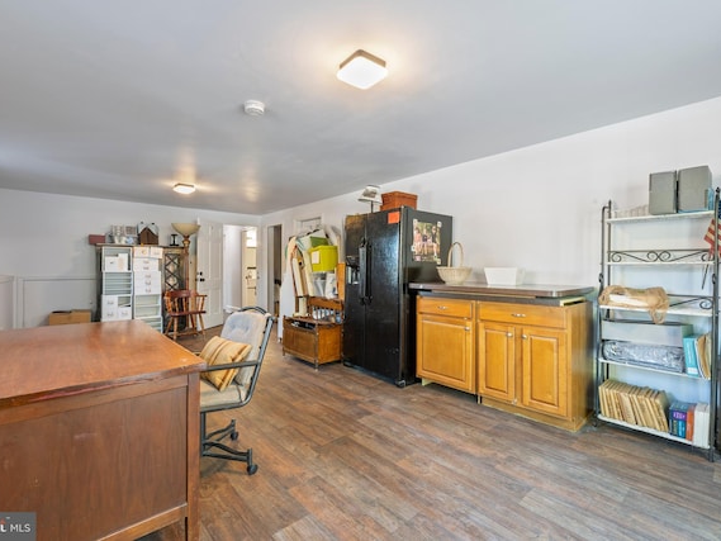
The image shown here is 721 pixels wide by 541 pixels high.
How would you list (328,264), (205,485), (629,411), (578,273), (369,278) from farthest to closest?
(328,264) > (369,278) > (578,273) > (629,411) > (205,485)

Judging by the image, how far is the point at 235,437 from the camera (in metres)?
2.59

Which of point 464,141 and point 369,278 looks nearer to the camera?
point 464,141

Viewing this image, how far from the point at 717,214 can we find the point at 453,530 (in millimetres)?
2551

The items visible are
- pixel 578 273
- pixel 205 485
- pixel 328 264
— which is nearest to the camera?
pixel 205 485

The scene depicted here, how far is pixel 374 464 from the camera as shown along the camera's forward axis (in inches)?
89.9

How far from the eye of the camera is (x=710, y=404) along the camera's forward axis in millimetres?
2369

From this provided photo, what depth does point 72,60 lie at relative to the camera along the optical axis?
80.7 inches

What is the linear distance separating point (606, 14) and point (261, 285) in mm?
7312

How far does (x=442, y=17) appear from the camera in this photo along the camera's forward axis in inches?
69.0

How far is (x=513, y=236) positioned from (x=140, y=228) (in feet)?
20.2

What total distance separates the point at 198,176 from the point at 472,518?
15.1 ft

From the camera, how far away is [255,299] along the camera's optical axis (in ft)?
28.0

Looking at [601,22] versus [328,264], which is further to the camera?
[328,264]

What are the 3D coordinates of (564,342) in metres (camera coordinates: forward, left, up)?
(2.73, -1.53, -0.54)

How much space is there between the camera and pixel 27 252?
563 centimetres

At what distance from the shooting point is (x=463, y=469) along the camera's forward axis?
224 cm

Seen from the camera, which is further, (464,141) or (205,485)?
(464,141)

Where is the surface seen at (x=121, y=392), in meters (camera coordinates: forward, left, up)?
(1.38, 0.93, -0.47)

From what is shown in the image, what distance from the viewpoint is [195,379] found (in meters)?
1.56

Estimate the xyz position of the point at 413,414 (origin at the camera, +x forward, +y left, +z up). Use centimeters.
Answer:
(306, -45, -123)

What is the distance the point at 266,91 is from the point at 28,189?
18.0 feet

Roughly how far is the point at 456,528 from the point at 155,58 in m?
2.99
